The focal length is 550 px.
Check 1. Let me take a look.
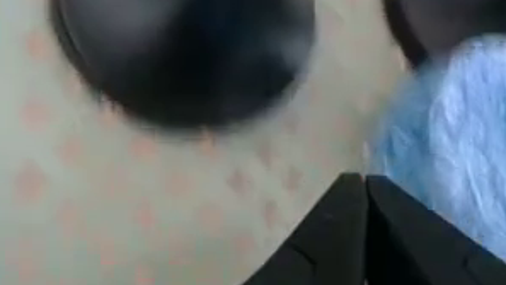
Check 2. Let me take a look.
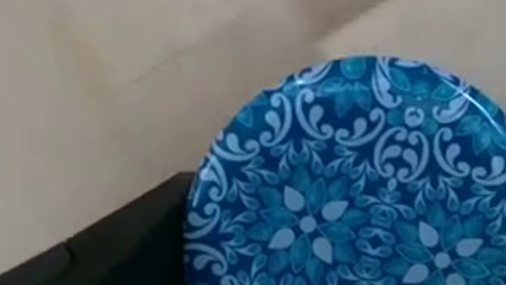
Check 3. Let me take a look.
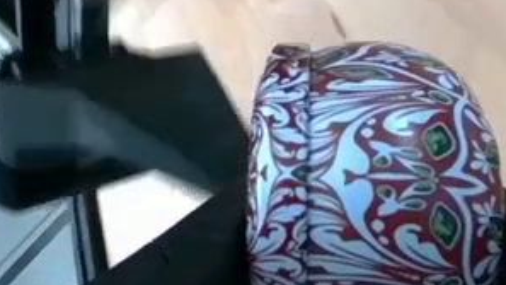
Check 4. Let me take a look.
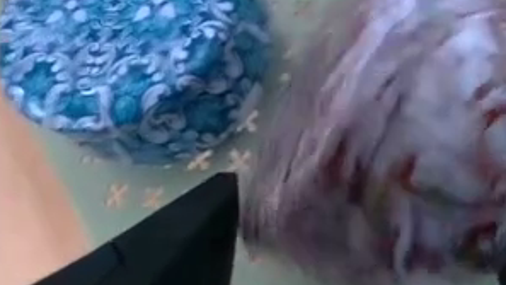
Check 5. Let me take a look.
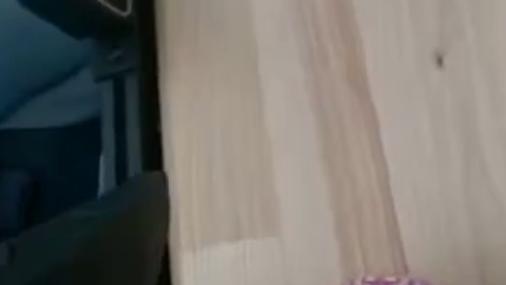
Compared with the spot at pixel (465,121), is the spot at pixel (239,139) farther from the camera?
Yes.
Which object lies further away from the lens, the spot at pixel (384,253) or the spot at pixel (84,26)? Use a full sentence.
Seen from the camera, of the spot at pixel (384,253) and the spot at pixel (84,26) the further one is the spot at pixel (84,26).
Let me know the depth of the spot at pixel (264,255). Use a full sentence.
The distance from the camera to the spot at pixel (264,255) is 0.219 m.
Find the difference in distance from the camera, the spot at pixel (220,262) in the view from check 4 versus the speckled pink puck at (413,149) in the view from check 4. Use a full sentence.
The spot at pixel (220,262) in the view from check 4 is more remote from the camera than the speckled pink puck at (413,149) in the view from check 4 by 0.027 m.
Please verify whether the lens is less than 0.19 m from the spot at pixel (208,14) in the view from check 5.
No.
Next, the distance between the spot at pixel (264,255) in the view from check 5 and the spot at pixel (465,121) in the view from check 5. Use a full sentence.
The straight-line distance between the spot at pixel (264,255) in the view from check 5 and the spot at pixel (465,121) in the view from check 5 is 0.092 m.
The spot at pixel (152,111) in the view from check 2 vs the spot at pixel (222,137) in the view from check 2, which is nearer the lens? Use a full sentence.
Between the spot at pixel (222,137) in the view from check 2 and the spot at pixel (152,111) in the view from check 2, the nearer to the camera turns out to be the spot at pixel (222,137) in the view from check 2.
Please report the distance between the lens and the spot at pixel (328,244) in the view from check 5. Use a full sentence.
The distance from the camera to the spot at pixel (328,244) in the view from check 5 is 0.210 m.
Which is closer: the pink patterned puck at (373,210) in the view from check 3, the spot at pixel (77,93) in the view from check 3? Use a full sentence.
When the pink patterned puck at (373,210) in the view from check 3 and the spot at pixel (77,93) in the view from check 3 are compared by distance to the camera, the closer is the pink patterned puck at (373,210) in the view from check 3.
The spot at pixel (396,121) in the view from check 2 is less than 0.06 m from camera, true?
No.
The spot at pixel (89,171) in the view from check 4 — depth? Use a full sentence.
The spot at pixel (89,171) in the view from check 4 sits 0.158 m from the camera.
